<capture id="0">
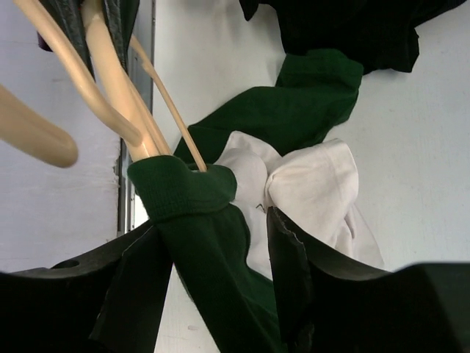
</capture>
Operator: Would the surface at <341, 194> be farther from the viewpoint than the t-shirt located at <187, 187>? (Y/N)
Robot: Y.
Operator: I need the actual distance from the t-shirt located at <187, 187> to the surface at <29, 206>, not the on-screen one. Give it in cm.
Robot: 37.8 centimeters.
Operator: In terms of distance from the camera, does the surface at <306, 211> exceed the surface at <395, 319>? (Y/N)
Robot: Y.
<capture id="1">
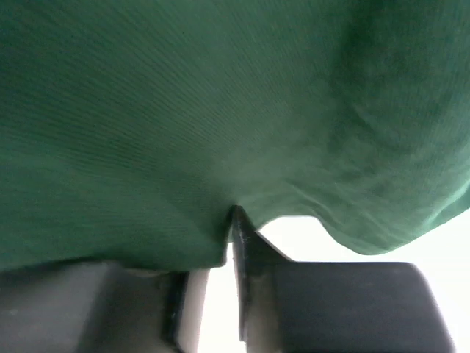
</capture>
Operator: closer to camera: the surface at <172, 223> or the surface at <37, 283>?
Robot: The surface at <37, 283>.
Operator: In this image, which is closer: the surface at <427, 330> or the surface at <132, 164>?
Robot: The surface at <427, 330>.
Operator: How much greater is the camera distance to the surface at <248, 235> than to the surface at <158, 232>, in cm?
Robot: 2.3 centimeters.
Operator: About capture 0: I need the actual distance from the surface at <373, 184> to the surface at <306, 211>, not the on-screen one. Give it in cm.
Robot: 14.4 centimeters.
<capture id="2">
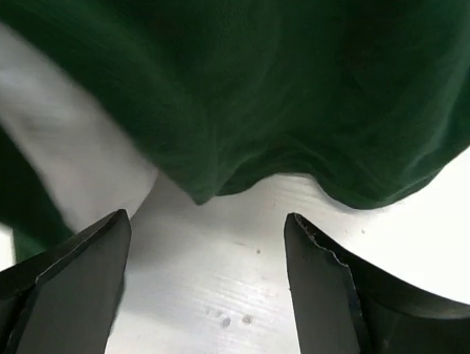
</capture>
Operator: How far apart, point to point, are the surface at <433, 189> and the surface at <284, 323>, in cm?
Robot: 13.6 centimeters.
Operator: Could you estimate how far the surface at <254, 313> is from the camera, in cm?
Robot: 28.7 centimeters.
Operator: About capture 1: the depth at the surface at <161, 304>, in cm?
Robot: 6.4 centimeters.
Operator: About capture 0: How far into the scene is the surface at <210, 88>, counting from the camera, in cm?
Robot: 41.6 centimeters.
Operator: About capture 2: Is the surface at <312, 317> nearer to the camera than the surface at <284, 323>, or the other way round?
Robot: The surface at <312, 317>.
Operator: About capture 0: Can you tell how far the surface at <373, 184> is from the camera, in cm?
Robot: 40.8 centimeters.
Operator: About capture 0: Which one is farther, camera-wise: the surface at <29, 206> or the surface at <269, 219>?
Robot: The surface at <29, 206>.
